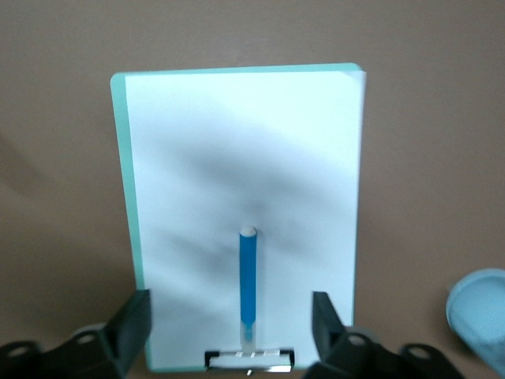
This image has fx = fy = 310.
The straight-line distance between the gripper tips and the clip at (249, 361) is 20.1 cm.
